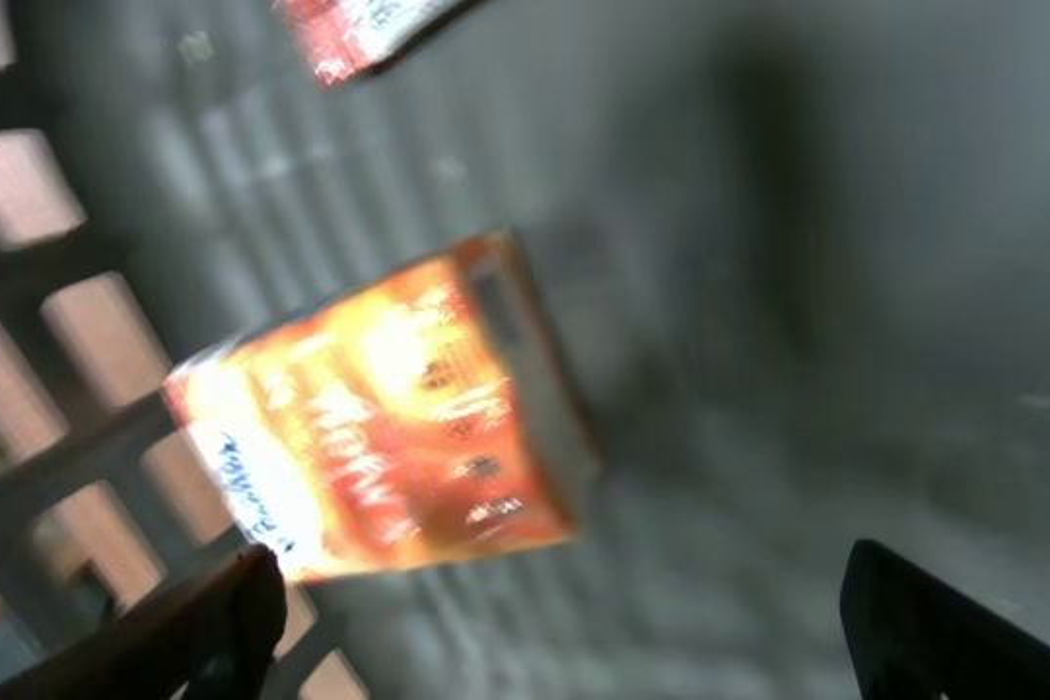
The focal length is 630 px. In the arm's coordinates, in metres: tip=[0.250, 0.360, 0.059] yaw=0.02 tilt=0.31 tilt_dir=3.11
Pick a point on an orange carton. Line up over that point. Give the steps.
Orange carton: pixel (397, 417)
Where the gripper would land: (587, 507)
Error right in the picture ≈ -0.033 m
Error up in the picture ≈ 0.015 m
Picture right, in the arm's axes = (cos(yaw), sin(yaw)) = (cos(0.02), sin(0.02)) = (1.000, 0.020)
Picture up, in the arm's axes = (-sin(yaw), cos(yaw)) = (-0.020, 1.000)
Move = error right · picture right + error up · picture up = -0.033 · (1.000, 0.020) + 0.015 · (-0.020, 1.000) = (-0.033, 0.014) m
Target = tip + move = (0.250, 0.360) + (-0.033, 0.014) = (0.217, 0.374) m
Distance to move = √((-0.033)² + 0.014²) = 0.036 m
Lined up to begin with (within 0.02 m)? 0.036 ≥ 0.02, so no
